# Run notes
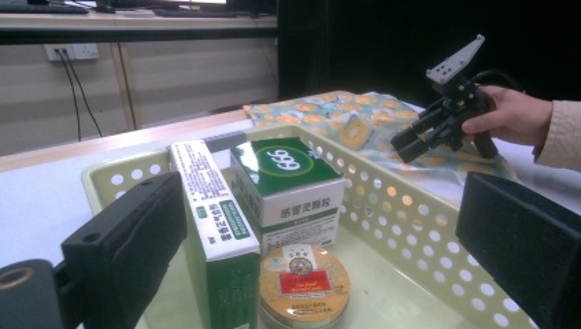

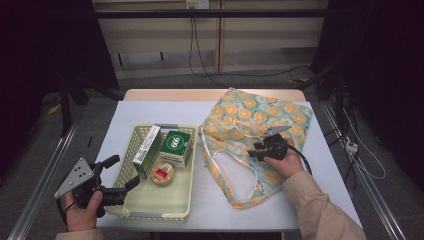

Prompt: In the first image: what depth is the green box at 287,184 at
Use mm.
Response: Around 238 millimeters.

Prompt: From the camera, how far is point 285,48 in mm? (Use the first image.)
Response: The depth is 1544 millimeters.

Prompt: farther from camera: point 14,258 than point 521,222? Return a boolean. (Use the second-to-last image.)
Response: true

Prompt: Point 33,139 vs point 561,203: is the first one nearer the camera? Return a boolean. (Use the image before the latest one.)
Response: false

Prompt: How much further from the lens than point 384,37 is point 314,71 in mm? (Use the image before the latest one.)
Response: About 456 millimeters.

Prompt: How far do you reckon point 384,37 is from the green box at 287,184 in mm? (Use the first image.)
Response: It's about 1099 millimeters.

